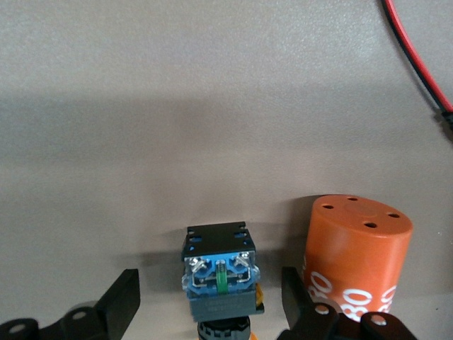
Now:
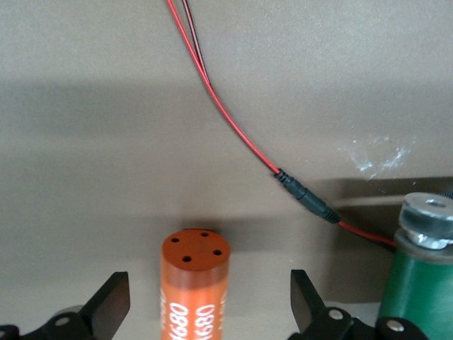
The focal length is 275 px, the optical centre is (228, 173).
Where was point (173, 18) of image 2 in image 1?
out of view
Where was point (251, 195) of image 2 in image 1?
[409, 145]
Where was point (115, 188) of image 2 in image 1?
[246, 142]
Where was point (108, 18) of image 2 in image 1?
out of view
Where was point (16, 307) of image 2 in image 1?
hidden
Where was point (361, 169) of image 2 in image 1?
out of view
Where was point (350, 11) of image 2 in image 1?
out of view
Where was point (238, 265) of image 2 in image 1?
hidden
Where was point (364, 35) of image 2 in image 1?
out of view
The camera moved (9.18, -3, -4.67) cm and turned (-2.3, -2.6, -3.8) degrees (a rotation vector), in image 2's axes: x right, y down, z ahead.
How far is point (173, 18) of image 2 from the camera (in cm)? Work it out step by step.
In image 1: out of view, so can't triangulate
Depth ~ 15.1 cm
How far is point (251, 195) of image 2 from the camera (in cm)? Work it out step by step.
In image 1: (409, 145)
Lens distortion: small
Corrected for the turn = (409, 145) rotated by (2.3, 2.6, 3.8) degrees = (430, 146)
Shift in x = 430 - 251 = 179 px
Pixels from centre = 430 - 228 = 202 px
Depth = (focal length * move right - pixels from centre * move ahead) / shift = (275 * 9.18 - 202 * (-4.67)) / 179 = (2524.5 - (-943.34)) / 179 = 3467.84 / 179 = 19.4 cm
